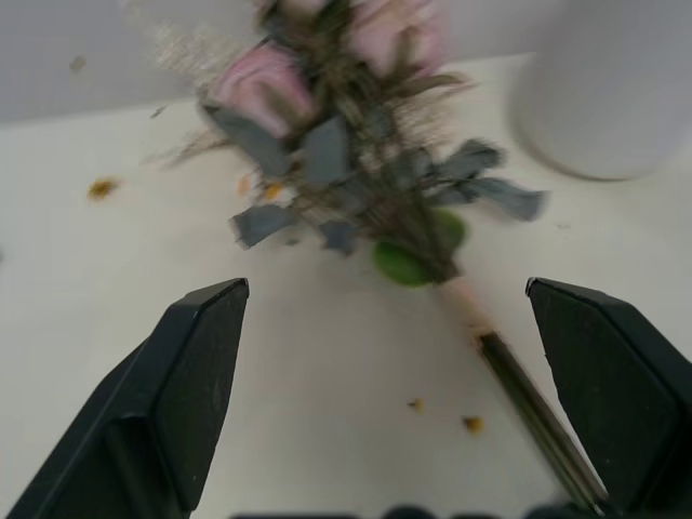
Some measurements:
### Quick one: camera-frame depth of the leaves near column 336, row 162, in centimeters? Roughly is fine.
It's 17 cm away.

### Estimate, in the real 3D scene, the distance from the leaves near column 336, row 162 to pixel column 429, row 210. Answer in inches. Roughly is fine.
approx 2 in

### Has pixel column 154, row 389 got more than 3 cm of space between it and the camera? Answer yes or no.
Yes.

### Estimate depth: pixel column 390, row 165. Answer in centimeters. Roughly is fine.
Pixel column 390, row 165 sits about 18 cm away.

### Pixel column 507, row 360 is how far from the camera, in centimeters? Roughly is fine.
Somewhere near 17 cm.

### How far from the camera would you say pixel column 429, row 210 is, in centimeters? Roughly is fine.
Maybe 19 cm.

